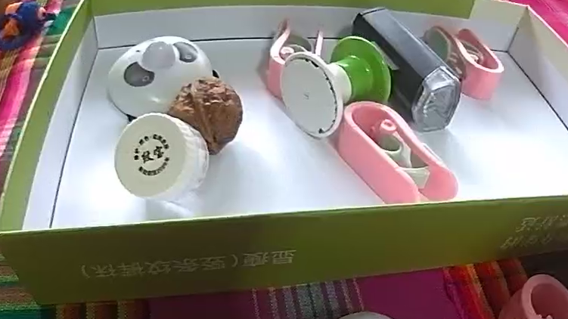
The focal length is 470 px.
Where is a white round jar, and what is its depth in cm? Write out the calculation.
Position in the image: (163, 164)
Opposite edges: (149, 199), (173, 116)
Apparent size = sqrt((173 - 149)^2 + (199 - 116)^2) = 86 px
Physical size ≈ 2.6 cm
Distance = focal length * physical size / apparent size = 470 * 2.6 / 86 = 14.2 cm
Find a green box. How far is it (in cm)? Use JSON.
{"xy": [316, 254], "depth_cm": 12.8}
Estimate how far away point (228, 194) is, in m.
0.16
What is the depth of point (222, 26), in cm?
20.8
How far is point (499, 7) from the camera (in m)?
0.23
